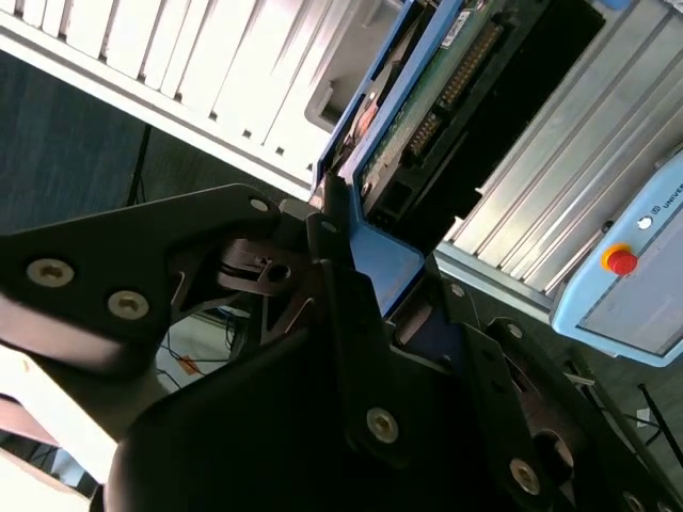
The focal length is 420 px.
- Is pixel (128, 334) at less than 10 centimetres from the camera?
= yep
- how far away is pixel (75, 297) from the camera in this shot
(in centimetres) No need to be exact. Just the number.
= 7
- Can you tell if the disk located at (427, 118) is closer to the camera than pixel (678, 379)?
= yep
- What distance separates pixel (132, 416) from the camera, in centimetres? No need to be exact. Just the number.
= 6
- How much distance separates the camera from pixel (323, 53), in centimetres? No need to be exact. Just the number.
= 42
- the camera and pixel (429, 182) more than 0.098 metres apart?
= yep
